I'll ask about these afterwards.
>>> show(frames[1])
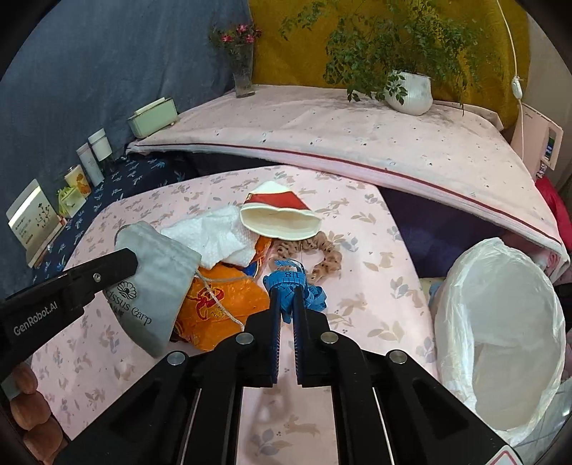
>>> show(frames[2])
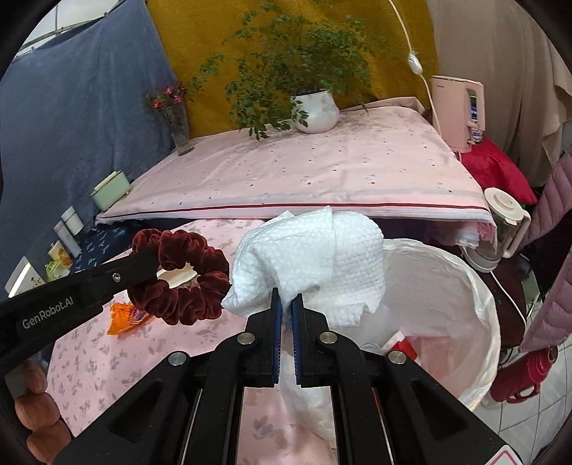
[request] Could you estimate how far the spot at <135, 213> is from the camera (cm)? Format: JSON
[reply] {"estimate_cm": 60.0}
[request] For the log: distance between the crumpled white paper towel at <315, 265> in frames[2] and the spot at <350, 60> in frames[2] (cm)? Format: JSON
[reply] {"estimate_cm": 74.4}
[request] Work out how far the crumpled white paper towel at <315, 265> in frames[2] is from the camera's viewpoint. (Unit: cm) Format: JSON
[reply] {"estimate_cm": 11.3}
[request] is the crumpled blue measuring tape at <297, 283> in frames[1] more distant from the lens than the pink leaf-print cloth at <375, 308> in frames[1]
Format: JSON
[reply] {"estimate": false}
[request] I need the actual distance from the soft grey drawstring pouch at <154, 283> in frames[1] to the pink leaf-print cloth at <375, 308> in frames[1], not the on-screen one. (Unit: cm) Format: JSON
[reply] {"estimate_cm": 19.5}
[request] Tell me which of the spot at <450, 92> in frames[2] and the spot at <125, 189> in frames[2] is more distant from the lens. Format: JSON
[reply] {"estimate": "spot at <125, 189> in frames[2]"}
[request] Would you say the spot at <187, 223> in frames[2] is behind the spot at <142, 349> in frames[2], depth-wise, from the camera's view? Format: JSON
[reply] {"estimate": true}
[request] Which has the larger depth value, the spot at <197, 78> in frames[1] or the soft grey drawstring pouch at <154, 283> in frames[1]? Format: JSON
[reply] {"estimate": "spot at <197, 78> in frames[1]"}
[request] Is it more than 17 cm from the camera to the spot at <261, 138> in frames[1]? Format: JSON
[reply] {"estimate": true}
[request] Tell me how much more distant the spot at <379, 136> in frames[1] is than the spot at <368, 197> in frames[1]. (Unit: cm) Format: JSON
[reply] {"estimate_cm": 7.9}
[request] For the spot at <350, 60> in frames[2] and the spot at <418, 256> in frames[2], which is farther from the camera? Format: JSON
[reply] {"estimate": "spot at <350, 60> in frames[2]"}
